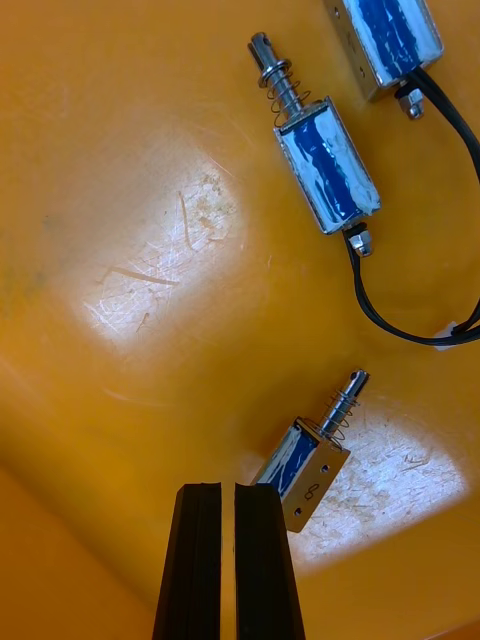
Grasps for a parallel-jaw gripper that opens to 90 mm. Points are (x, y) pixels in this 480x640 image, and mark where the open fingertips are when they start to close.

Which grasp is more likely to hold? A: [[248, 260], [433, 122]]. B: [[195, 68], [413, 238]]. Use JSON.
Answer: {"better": "B", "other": "blocked"}

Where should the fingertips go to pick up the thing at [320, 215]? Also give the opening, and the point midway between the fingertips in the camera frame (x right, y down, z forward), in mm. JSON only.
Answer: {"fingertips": [[188, 71], [420, 259]], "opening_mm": 81, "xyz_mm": [21, -38, 106]}

